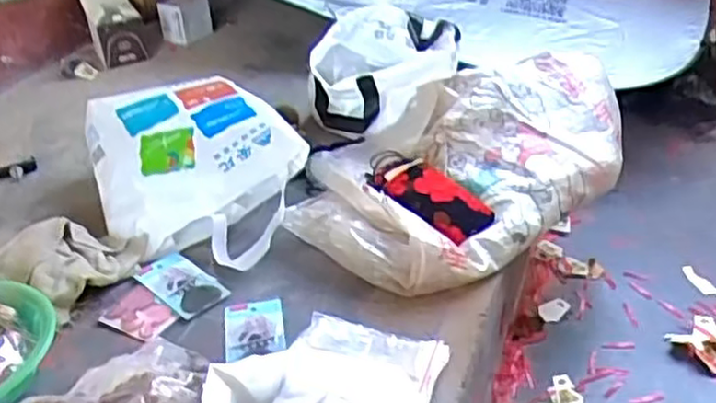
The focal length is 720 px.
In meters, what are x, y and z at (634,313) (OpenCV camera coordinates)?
(0.463, 0.187, 1.204)

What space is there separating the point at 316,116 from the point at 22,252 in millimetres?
612

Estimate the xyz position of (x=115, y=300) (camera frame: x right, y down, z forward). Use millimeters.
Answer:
(-341, 139, 1011)

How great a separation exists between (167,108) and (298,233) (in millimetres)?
357

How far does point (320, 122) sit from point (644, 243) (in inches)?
26.17

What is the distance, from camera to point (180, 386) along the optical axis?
2.498 ft

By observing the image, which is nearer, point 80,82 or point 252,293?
point 252,293

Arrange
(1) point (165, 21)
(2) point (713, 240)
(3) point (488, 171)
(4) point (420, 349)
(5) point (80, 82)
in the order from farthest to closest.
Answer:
1. (1) point (165, 21)
2. (5) point (80, 82)
3. (2) point (713, 240)
4. (3) point (488, 171)
5. (4) point (420, 349)

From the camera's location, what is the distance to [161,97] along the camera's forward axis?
1.272 meters

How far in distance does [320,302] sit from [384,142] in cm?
44.3

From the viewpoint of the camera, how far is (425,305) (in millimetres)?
970

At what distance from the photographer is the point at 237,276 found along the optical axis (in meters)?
1.040

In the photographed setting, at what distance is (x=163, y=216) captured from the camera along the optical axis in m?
1.119

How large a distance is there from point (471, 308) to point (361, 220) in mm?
206

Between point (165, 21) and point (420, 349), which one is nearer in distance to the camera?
point (420, 349)

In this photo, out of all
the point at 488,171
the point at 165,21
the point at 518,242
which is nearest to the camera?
the point at 518,242

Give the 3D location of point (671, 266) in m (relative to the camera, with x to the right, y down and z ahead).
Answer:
(0.565, 0.117, 1.295)

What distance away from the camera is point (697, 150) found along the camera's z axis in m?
1.626

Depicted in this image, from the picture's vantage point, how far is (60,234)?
42.60 inches

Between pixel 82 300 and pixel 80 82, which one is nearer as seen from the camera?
pixel 82 300

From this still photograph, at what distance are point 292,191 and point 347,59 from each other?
35.1cm

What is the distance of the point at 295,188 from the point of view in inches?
49.31

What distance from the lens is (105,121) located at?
1241mm
